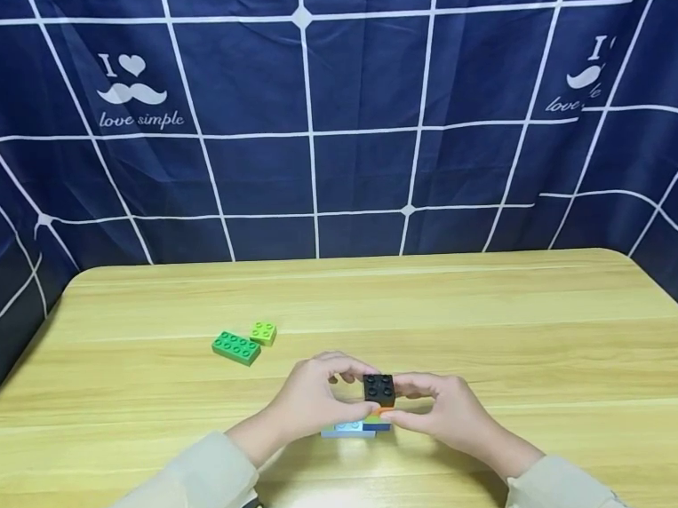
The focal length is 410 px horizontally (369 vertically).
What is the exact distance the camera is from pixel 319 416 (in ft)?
1.31

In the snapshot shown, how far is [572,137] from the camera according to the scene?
2.108 feet

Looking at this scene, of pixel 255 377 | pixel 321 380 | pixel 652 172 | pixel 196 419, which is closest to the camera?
pixel 321 380

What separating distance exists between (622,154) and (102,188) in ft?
2.67

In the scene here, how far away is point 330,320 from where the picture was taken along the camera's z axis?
2.089 ft

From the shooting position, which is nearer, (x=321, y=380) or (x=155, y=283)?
(x=321, y=380)

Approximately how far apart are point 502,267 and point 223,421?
547mm

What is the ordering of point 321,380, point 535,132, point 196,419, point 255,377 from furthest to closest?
point 535,132, point 255,377, point 196,419, point 321,380

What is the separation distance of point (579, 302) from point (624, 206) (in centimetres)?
20.6

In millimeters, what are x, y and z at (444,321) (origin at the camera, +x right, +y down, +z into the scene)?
(162, 116, 647)

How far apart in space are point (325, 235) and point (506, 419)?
0.41 meters

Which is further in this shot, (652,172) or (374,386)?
(652,172)

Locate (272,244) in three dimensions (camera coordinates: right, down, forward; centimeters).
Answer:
(-12.0, -2.0, 73.8)

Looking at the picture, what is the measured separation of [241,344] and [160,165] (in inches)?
12.51

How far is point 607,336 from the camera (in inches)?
24.99

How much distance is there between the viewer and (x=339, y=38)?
1.639 ft

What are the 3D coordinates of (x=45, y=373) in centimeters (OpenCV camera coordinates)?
(-40.7, 18.4, 55.7)

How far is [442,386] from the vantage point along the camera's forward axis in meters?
0.44

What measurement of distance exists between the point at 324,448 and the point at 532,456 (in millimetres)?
220

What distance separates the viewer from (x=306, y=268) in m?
0.73

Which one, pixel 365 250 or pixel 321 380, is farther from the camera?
pixel 365 250

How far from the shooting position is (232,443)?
366 mm

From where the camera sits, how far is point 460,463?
1.546 feet
